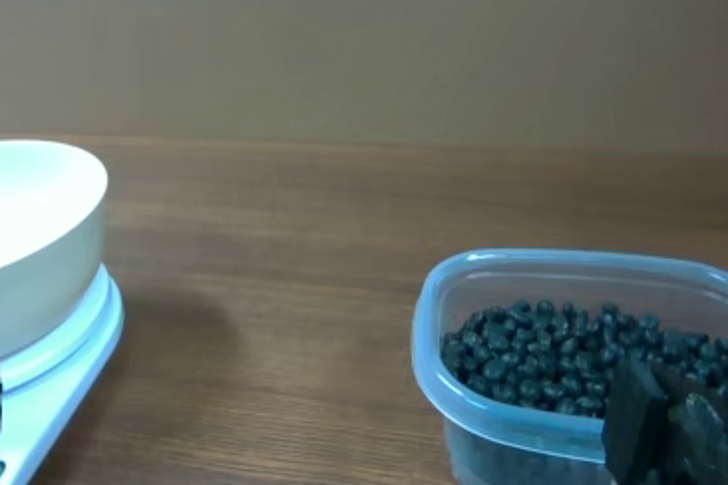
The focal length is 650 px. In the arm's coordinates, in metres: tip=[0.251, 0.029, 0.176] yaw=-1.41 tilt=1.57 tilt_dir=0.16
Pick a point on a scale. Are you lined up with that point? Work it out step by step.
Scale: at (52, 370)
Going straight down, the gripper lands: below the image
Error right in the image: about -0.143 m
Error up in the image: about 0.183 m
Image right, in the arm's axes = (cos(yaw), sin(yaw)) = (cos(-1.41), sin(-1.41)) = (0.160, -0.987)
Image up, in the arm's axes = (-sin(yaw), cos(yaw)) = (0.987, 0.160)
Move = error right * image right + error up * image up = -0.143 * (0.160, -0.987) + 0.183 * (0.987, 0.160) = (0.158, 0.170) m
New position = tip + move = (0.251, 0.029) + (0.158, 0.170) = (0.409, 0.199) m
Length of the move = sqrt(0.158^2 + 0.170^2) = 0.232 m
Lined up (within 0.02 m)? 0.232 >= 0.02, so no
